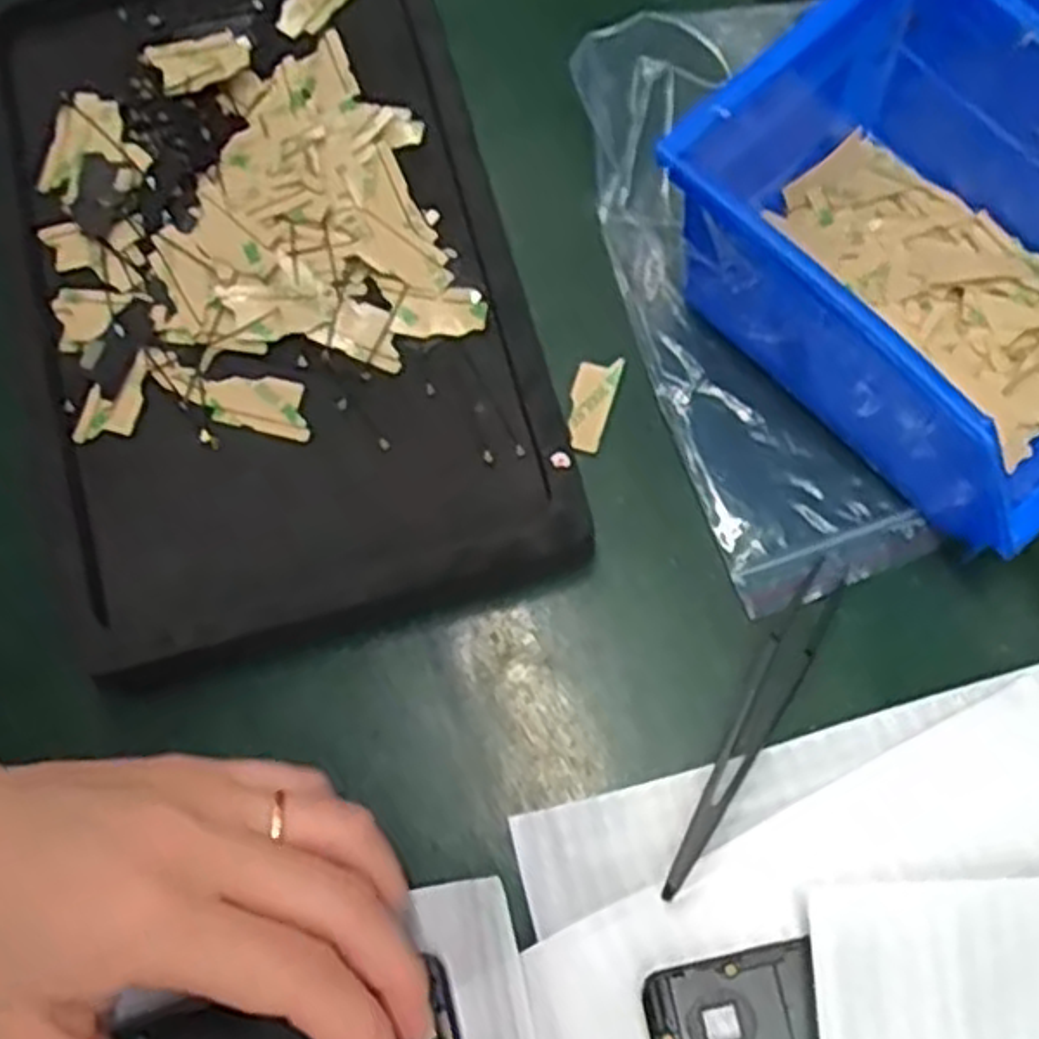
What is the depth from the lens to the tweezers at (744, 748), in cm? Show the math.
Opposite edges: (822, 594), (662, 899)
Actual size across the line of sight ≈ 10.0 cm
Apparent size = √((822 - 662)² + (899 - 594)²) = 344 px
Focal length ≈ 1010 px
Depth = focal length · actual size / apparent size = 1010 · 10.0 / 344 = 29.4 cm
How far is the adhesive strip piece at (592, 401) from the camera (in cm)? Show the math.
Opposite edges: (617, 358), (587, 456)
Actual size across the line of sight ≈ 3.4 cm
Apparent size = √((617 - 587)² + (456 - 358)²) = 102 px
Depth = focal length · actual size / apparent size = 1010 · 3.4 / 102 = 33.7 cm
